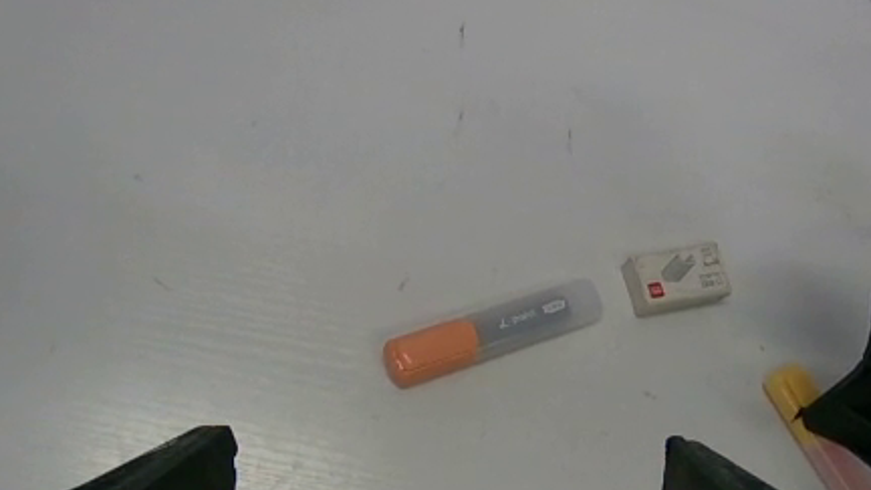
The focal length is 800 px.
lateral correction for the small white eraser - right
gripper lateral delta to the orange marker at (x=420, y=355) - 2.2 centimetres left
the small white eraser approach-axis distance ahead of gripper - 22.7 centimetres
